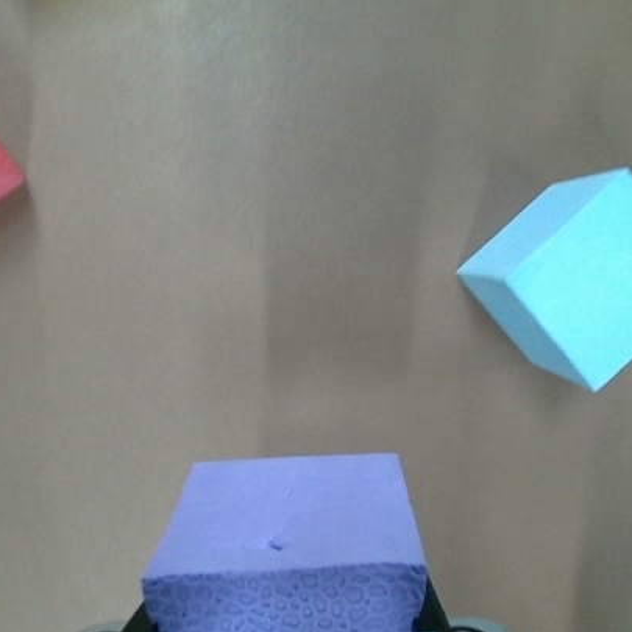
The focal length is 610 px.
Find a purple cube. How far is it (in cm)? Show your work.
Position in the image: (286, 579)
Opposite edges: (144, 595), (423, 595)
Span in the image = 423 - 144 = 279 px
Real span ~ 5.5 cm
Distance = focal length * real span / span in the image = 610 * 5.5 / 279 = 12.0 cm
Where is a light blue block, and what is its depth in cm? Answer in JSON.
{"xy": [587, 275], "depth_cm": 22.0}
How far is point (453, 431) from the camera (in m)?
0.291
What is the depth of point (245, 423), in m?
0.281
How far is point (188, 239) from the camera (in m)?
0.262
